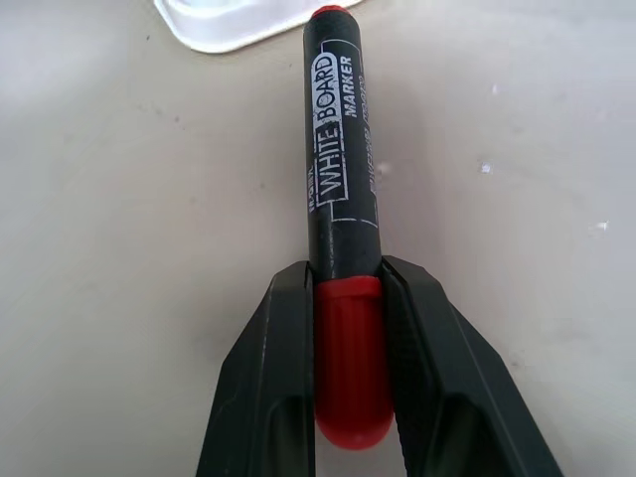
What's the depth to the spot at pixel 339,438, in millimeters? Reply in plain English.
Measured from the camera, the spot at pixel 339,438 is 77 millimeters away.
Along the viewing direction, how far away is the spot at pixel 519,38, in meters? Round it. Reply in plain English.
The camera sees the spot at pixel 519,38 at a depth of 0.15 meters.
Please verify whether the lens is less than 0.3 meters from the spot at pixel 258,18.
yes
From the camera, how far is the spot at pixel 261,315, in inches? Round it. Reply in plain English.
The camera is separated from the spot at pixel 261,315 by 3 inches.
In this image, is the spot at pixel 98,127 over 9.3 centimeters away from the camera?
yes
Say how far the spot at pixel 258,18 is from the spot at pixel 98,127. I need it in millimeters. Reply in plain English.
Between the spot at pixel 258,18 and the spot at pixel 98,127, the distance is 71 millimeters.
